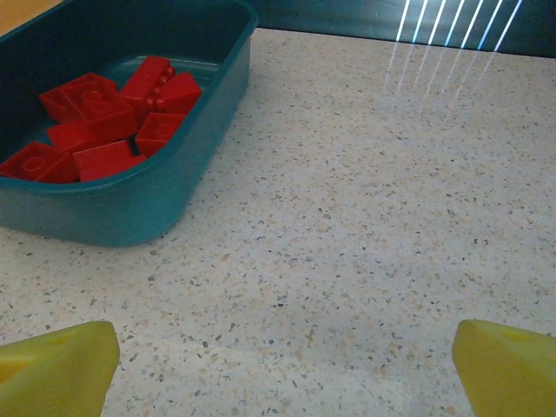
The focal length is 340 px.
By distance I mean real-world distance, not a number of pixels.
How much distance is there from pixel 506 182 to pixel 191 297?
0.773ft

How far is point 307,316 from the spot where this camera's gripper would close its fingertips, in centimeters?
9.0

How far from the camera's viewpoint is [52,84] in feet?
0.88

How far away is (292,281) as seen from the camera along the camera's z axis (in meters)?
0.19

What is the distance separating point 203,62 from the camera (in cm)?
33.2

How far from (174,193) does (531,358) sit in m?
0.17

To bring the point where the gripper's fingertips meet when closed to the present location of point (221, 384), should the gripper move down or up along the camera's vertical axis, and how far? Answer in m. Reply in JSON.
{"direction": "down", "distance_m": 0.046}

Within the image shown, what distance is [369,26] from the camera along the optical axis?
39.0cm

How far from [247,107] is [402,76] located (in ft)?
0.54

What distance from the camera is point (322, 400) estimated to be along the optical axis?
0.15 meters

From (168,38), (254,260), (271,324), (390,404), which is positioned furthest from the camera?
(168,38)

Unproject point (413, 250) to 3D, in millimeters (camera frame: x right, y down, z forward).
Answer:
(82, 24, 208)

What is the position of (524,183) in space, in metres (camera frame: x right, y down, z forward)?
(0.181, -0.021, 0.248)

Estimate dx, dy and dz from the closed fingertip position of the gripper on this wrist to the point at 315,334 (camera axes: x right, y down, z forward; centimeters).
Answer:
(1.7, 2.8, 8.1)

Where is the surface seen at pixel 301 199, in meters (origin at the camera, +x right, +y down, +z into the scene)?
(0.015, -0.009, 0.233)

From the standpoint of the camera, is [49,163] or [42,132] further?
[42,132]

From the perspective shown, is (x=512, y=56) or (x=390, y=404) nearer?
(x=390, y=404)

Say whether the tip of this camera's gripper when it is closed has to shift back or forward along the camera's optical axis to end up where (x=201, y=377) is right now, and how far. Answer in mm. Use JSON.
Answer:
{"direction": "forward", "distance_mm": 66}

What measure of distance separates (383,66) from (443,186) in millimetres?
175

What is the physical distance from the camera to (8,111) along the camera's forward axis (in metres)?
0.24

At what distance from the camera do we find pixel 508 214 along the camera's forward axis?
0.750 ft

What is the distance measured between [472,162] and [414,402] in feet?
0.62

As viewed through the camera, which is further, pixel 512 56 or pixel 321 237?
pixel 512 56

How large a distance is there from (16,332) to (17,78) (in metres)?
0.18

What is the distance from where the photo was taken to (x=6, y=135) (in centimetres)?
23.7

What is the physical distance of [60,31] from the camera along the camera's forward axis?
272mm

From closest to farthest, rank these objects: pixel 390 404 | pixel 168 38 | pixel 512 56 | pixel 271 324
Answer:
pixel 390 404
pixel 271 324
pixel 168 38
pixel 512 56
